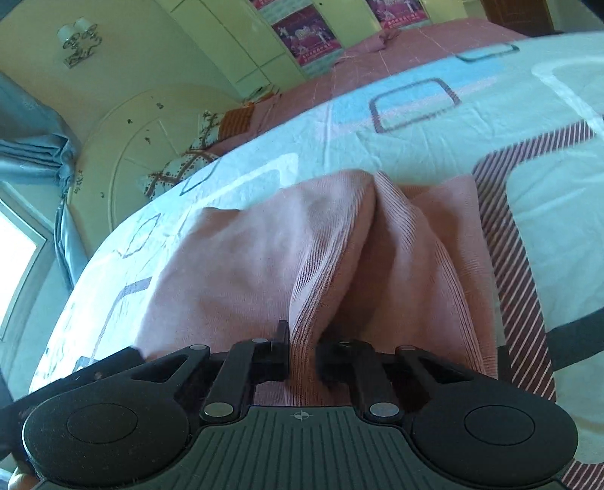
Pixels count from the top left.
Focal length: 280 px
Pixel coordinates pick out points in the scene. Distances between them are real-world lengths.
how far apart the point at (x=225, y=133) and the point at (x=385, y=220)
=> Roughly 163.2 cm.
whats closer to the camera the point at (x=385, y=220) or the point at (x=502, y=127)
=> Closer: the point at (x=385, y=220)
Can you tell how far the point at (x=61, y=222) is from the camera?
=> Depth: 85.7 cm.
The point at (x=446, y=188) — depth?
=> Close to 17.5 cm.
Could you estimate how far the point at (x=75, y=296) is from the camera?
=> 63.5 cm or so.
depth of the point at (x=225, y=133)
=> Roughly 152.0 cm from the viewpoint.
